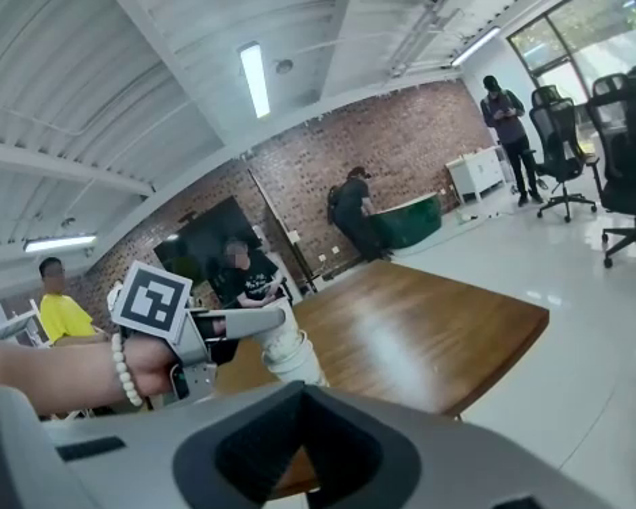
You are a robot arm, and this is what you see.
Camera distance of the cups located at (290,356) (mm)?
About 256 millimetres from the camera.

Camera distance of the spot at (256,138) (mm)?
About 3039 millimetres from the camera.

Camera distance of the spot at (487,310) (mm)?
About 291 millimetres from the camera.

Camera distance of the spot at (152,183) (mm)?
About 2825 millimetres from the camera.

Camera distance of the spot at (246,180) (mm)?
About 3060 millimetres from the camera.

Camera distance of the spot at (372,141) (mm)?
About 3335 millimetres from the camera.

